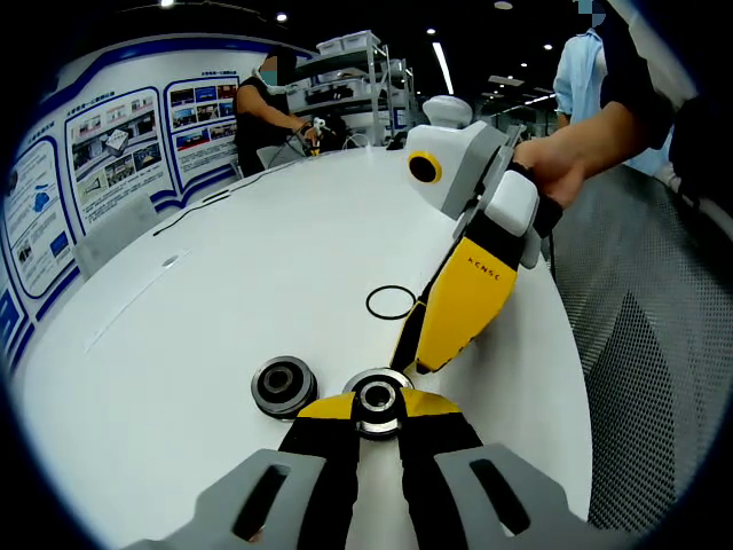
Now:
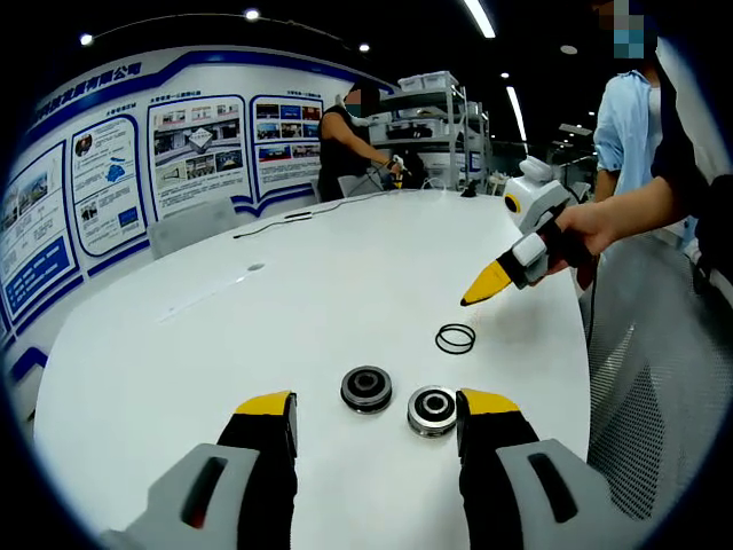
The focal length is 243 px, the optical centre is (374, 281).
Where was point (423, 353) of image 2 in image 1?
[354, 325]
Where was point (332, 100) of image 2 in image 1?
[248, 73]
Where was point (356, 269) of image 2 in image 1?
[271, 239]
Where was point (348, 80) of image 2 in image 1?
[264, 52]
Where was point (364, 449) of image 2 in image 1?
hidden
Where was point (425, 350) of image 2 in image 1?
[356, 320]
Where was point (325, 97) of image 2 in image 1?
[241, 73]
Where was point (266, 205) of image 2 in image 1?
[189, 195]
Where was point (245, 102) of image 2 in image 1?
[159, 92]
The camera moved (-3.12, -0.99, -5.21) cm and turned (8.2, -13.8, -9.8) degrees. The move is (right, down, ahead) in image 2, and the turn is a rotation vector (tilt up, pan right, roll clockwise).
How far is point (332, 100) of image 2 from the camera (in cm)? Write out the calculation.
Same point in image 1: (248, 73)
Lens distortion: too large to triangulate
Depth by eye ~ 228.3 cm
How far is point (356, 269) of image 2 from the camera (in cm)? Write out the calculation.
Same point in image 1: (271, 239)
Lens distortion: too large to triangulate
Depth by eye ~ 44.2 cm
